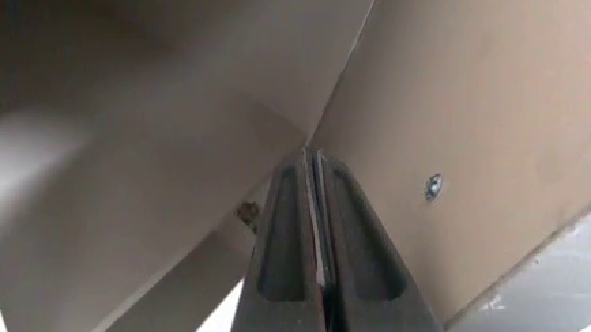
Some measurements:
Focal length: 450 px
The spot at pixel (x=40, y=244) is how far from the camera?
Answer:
Roughly 32.3 cm.
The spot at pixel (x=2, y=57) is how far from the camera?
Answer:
Roughly 43.8 cm.
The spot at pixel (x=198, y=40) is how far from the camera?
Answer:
Roughly 52.1 cm.
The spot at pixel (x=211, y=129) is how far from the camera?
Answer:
Roughly 47.4 cm.
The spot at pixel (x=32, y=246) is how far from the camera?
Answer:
Roughly 32.0 cm.
